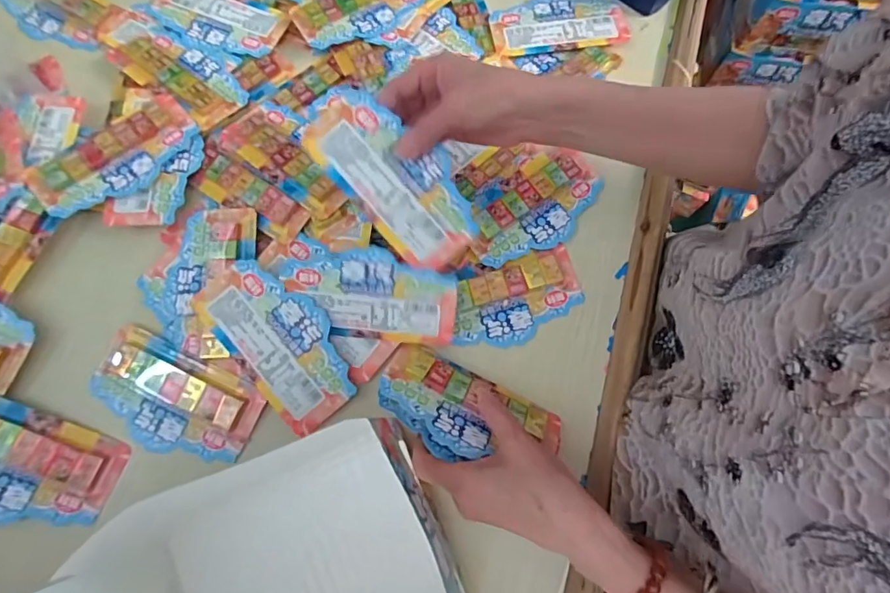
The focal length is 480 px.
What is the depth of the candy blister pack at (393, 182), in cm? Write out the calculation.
Endpoints: (318, 100), (462, 262)
Physical size ≈ 16.9 cm
Size in the image = √((462 − 318)² + (262 − 100)²) = 217 px
Depth = focal length × physical size ÷ size in the image = 480 × 16.9 ÷ 217 = 37.4 cm
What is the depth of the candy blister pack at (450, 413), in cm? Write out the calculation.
Endpoints: (387, 364), (556, 452)
Physical size ≈ 14.9 cm
Size in the image = √((556 − 387)² + (452 − 364)²) = 191 px
Depth = focal length × physical size ÷ size in the image = 480 × 14.9 ÷ 191 = 37.4 cm
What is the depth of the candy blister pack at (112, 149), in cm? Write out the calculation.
Endpoints: (40, 207), (190, 116)
Physical size ≈ 16.3 cm
Size in the image = √((190 − 40)² + (207 − 116)²) = 175 px
Depth = focal length × physical size ÷ size in the image = 480 × 16.3 ÷ 175 = 44.7 cm
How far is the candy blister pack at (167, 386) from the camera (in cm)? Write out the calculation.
Endpoints: (98, 368), (247, 444)
Physical size ≈ 13.9 cm
Size in the image = √((247 − 98)² + (444 − 368)²) = 167 px
Depth = focal length × physical size ÷ size in the image = 480 × 13.9 ÷ 167 = 40.0 cm
